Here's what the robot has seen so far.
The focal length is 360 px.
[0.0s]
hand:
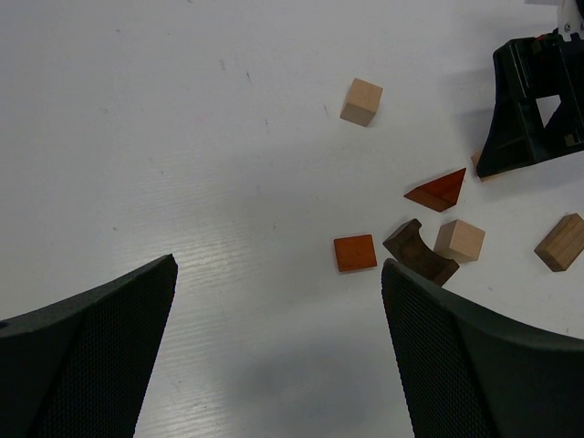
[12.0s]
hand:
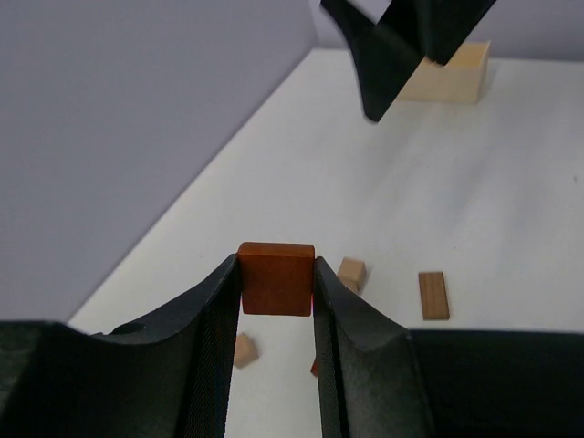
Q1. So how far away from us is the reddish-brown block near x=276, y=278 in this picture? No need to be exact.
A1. Approx. 145 mm.

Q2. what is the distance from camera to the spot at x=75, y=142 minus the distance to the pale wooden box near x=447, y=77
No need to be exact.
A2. Approx. -92 mm.

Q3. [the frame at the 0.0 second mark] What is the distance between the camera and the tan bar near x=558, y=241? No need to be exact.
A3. Approx. 356 mm.

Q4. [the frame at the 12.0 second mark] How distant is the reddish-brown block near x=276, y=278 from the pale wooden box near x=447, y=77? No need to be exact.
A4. Approx. 615 mm.

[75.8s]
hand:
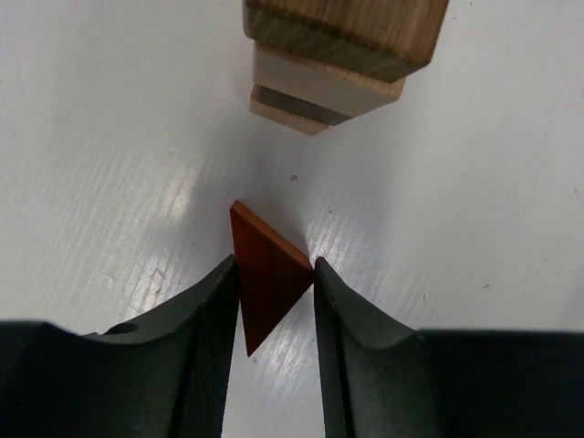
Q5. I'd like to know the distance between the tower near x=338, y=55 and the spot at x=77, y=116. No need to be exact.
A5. Approx. 128 mm.

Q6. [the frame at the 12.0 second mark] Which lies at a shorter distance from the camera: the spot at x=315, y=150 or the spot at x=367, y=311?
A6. The spot at x=367, y=311.

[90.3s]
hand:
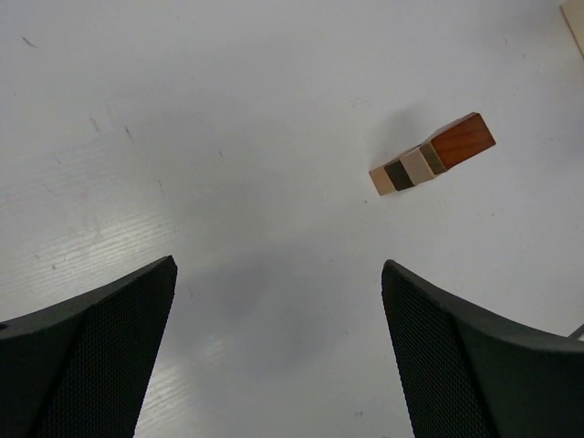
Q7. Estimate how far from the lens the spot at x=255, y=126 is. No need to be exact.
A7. Approx. 365 mm.

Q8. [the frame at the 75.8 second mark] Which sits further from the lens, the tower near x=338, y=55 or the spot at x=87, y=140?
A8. The spot at x=87, y=140.

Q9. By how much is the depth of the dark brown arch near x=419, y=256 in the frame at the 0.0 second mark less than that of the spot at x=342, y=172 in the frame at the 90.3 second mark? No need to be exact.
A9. 55 mm.

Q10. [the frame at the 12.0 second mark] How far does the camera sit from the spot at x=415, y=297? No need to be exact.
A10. Approx. 465 mm.

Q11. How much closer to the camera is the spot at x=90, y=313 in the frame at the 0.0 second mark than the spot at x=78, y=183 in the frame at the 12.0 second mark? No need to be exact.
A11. 458 mm.

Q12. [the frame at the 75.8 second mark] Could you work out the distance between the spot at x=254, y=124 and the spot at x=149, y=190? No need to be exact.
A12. Approx. 53 mm.

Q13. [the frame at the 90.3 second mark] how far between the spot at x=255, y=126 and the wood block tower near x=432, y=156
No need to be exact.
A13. Approx. 173 mm.

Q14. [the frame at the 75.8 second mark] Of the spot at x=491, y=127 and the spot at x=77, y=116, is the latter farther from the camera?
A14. No.

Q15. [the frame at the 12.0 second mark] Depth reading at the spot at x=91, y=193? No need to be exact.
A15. Approx. 568 mm.

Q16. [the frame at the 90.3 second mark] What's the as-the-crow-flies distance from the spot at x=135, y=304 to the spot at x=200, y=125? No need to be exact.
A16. Approx. 267 mm.

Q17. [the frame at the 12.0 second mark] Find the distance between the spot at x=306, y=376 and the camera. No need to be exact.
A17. Approx. 444 mm.

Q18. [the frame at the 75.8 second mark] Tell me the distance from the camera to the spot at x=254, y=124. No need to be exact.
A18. Approx. 152 mm.

